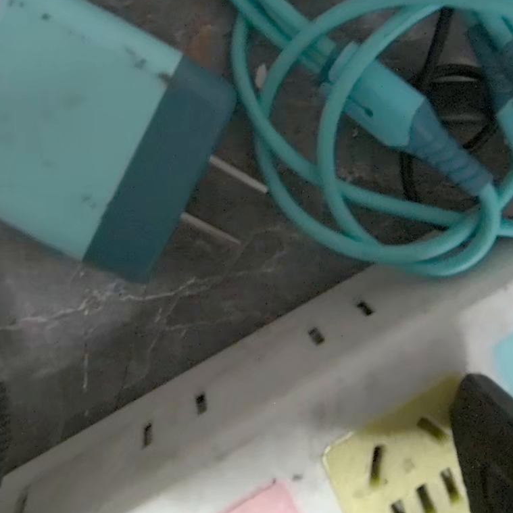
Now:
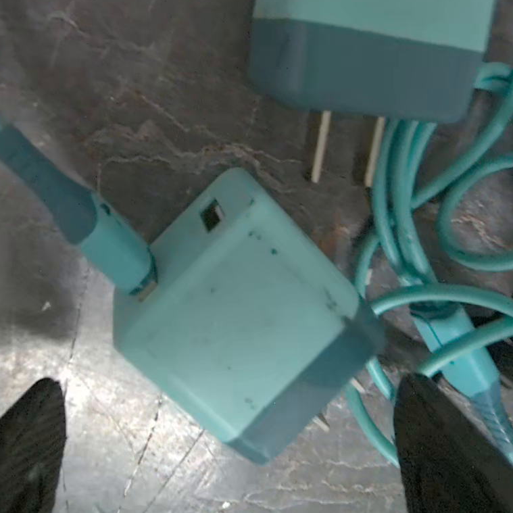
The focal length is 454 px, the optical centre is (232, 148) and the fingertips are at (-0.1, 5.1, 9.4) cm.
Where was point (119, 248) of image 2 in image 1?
out of view
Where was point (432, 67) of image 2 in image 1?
out of view
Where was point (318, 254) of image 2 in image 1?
[114, 13]
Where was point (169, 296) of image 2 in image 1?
out of view
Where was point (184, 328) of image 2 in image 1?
out of view
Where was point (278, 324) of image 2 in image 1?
[83, 99]
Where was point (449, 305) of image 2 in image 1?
[335, 43]
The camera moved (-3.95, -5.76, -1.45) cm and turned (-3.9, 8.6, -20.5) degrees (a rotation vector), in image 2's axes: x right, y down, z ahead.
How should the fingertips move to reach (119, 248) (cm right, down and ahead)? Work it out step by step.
Match in image 1: out of view, so can't triangulate
Depth: about 8.5 cm
Right of the camera = (x - centre x) * depth / focal length = (119 - 232) * 8.5 / 454 = -2.1 cm
Down from the camera = (y - centre y) * depth / focal length = (248 - 148) * 8.5 / 454 = 1.9 cm
From the fingertips = (right, down, depth) - fingertips = (-2.1, 1.9, 8.5) - (-0.1, 5.1, 9.4) = (-2.0, -3.2, -0.9) cm
If I closed now, would that point be between the fingertips? no
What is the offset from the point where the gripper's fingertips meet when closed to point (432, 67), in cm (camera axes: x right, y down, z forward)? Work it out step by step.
Match in image 1: out of view, so can't triangulate
Depth: about 8.7 cm
Right of the camera = (x - centre x) * depth / focal length = (432 - 232) * 8.7 / 454 = 3.8 cm
Down from the camera = (y - centre y) * depth / focal length = (67 - 148) * 8.7 / 454 = -1.6 cm
From the fingertips = (right, down, depth) - fingertips = (3.8, -1.6, 8.7) - (-0.1, 5.1, 9.4) = (3.9, -6.7, -0.7) cm
If I closed now, would that point be between the fingertips? no
